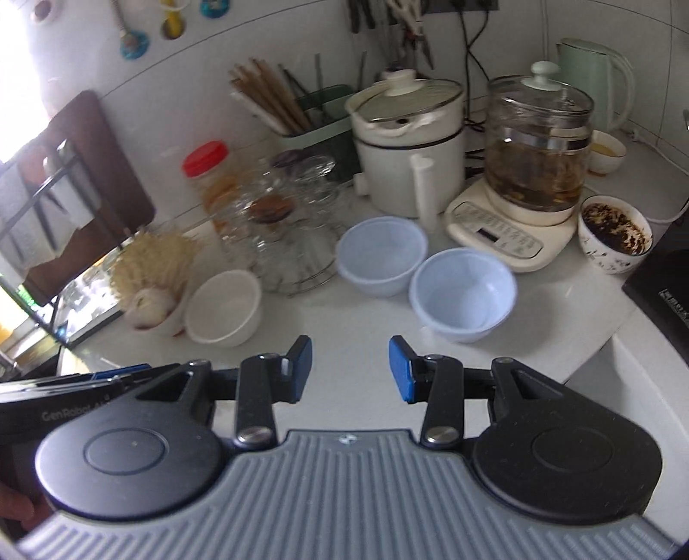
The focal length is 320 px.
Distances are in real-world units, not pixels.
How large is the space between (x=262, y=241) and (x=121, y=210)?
32.0 centimetres

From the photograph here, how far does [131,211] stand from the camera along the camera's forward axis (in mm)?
478

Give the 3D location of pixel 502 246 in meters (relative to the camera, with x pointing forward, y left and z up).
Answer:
(0.373, -0.192, 0.028)

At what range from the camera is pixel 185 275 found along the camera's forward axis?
16.53 inches

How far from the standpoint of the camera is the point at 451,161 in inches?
16.67

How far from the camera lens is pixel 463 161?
0.449 m

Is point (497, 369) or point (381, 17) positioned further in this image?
point (381, 17)

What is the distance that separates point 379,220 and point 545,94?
28.4cm

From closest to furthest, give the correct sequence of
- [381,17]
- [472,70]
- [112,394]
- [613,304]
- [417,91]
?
[112,394] → [613,304] → [417,91] → [381,17] → [472,70]

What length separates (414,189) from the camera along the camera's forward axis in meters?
0.444

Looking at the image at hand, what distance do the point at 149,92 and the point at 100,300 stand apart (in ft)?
1.417

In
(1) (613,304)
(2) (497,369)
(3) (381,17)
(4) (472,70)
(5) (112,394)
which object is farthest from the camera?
(4) (472,70)

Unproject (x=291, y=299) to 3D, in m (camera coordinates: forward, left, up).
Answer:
(0.440, 0.082, -0.043)

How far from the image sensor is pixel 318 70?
0.522 meters

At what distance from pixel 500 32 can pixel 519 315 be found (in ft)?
2.324

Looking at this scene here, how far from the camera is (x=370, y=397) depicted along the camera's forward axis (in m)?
0.322

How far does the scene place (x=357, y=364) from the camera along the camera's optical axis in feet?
1.159

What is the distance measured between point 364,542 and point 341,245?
0.397 meters

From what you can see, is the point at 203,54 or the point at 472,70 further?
the point at 472,70

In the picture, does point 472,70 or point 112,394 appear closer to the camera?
point 112,394

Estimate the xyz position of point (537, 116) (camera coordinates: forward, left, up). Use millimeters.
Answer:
(286, -210, 170)

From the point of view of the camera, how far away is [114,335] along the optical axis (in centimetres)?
47.1

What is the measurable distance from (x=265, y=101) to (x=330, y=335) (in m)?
0.366
